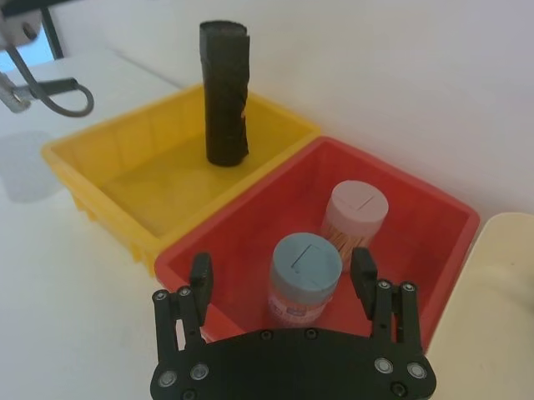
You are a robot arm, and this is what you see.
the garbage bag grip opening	4.5 centimeters
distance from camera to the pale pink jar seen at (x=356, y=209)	27.1 centimeters
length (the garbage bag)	16.3 centimeters
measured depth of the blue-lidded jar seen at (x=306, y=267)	22.6 centimeters
